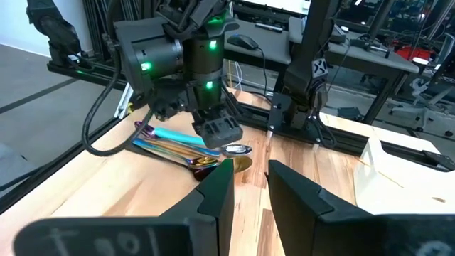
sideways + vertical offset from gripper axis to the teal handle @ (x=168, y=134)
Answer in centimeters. 13 cm to the left, then 11 cm down.
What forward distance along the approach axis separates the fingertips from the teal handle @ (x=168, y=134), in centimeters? 31 cm.
